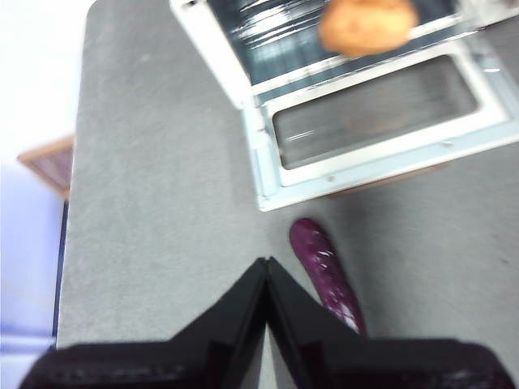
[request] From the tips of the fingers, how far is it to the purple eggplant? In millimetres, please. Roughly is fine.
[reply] Approximately 263 millimeters
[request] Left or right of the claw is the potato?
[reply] Right
